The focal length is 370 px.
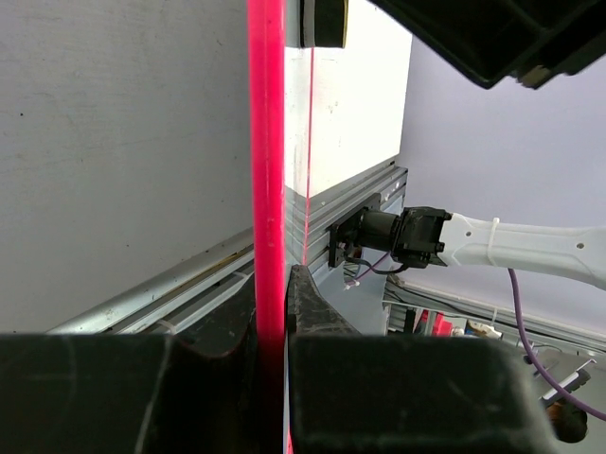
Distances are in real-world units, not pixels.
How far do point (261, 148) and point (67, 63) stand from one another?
16.7cm

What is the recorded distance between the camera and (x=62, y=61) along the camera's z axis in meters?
0.180

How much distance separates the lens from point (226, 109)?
0.290 m

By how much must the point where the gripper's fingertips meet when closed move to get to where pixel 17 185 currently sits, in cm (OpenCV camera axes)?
(-12.7, -3.8, 2.5)

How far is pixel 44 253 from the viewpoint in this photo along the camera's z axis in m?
0.192

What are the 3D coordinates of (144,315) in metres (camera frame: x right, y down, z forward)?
(-0.107, 0.060, 0.263)

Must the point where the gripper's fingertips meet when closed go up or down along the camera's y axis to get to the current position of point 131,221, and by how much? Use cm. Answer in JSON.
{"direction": "up", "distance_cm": 2.2}

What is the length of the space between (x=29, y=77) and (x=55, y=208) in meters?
0.063

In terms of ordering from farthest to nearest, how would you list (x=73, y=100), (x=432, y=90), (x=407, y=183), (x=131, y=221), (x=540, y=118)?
(x=407, y=183), (x=432, y=90), (x=540, y=118), (x=131, y=221), (x=73, y=100)

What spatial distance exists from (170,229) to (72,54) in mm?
122

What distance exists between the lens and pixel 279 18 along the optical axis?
64 millimetres

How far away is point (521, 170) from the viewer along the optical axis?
72.1 cm

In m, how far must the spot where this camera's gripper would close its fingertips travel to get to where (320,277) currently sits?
0.384

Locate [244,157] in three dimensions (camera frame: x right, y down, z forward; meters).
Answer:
(-0.044, -0.063, 0.322)

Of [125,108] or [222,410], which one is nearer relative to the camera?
[222,410]

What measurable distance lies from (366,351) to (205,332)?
5.4 centimetres

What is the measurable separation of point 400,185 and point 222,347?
2.581ft

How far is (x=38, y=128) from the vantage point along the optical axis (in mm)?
177

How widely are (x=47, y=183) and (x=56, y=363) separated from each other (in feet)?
0.623

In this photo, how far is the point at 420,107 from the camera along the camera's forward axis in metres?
0.765

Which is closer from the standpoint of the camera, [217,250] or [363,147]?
[217,250]

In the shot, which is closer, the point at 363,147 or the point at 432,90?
the point at 363,147

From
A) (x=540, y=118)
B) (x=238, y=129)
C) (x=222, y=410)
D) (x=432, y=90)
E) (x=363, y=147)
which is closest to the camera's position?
(x=222, y=410)

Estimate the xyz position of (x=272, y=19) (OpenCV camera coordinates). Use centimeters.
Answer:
(-0.4, -3.7, 6.4)

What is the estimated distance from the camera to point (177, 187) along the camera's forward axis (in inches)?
10.35

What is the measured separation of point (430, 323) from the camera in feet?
2.960

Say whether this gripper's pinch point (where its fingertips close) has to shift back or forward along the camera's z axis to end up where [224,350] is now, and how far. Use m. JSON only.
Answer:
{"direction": "back", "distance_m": 0.084}
